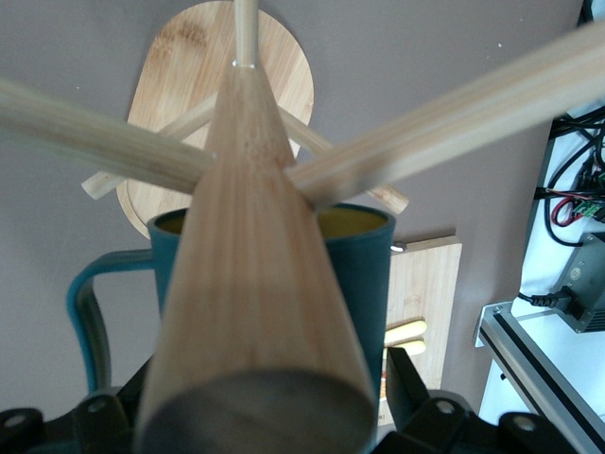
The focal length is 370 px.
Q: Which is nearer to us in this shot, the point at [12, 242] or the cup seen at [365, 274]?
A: The cup seen at [365, 274] is in front.
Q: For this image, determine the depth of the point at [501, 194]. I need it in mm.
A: Roughly 380 millimetres from the viewpoint.
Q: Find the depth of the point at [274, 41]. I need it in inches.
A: Roughly 10.4 inches from the viewpoint.
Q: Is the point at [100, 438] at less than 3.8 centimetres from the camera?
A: no
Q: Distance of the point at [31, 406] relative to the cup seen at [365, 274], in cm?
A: The distance is about 52.8 centimetres.
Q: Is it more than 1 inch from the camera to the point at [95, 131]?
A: yes
